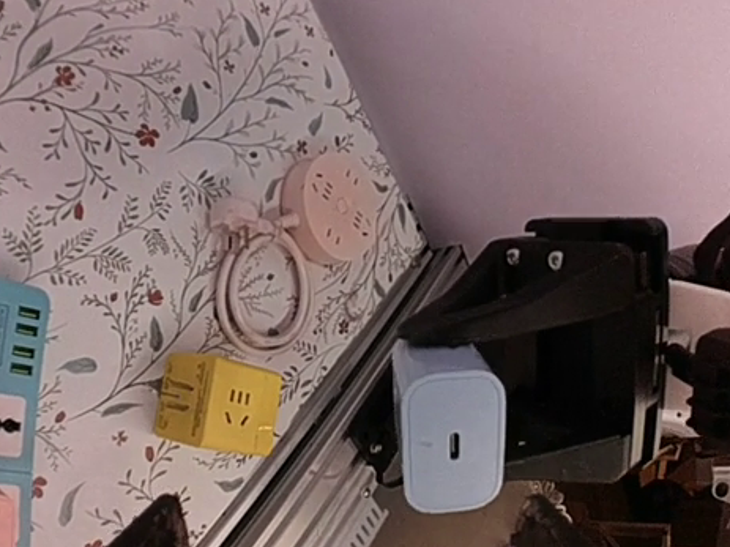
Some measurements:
Operator: Depth to the plug at [450, 424], please.
Robot: 13.6 cm
Operator: As seen in the photo, which lies farther from the camera: the point at [623, 346] or the point at [368, 468]?
Robot: The point at [368, 468]
Operator: Compare the depth of the point at [511, 491] and the point at [510, 369]. Which is farther?
Robot: The point at [511, 491]
Operator: Estimate the camera's range to the point at [473, 199].
Robot: 64.0 cm
Operator: What's the depth to the point at [369, 66]?
Robot: 59.0 cm
Operator: Under 8 cm from the camera, the point at [475, 270]? (yes/no)
Robot: No
Operator: how far between the point at [475, 270] and the plug at [450, 424]
Robot: 7.4 cm
